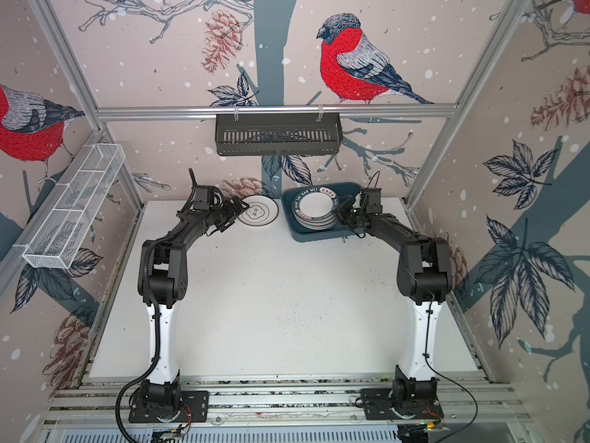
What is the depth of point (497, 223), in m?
0.793
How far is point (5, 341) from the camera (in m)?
0.628
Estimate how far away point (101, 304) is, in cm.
98.9
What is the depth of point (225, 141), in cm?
94.2
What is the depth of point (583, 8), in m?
0.577
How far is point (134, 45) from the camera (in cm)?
82.0
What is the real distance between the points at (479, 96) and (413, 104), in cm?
18.0
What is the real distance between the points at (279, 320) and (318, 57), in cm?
80.9
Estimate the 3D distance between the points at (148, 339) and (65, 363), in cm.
38.8
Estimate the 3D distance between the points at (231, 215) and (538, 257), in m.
0.810
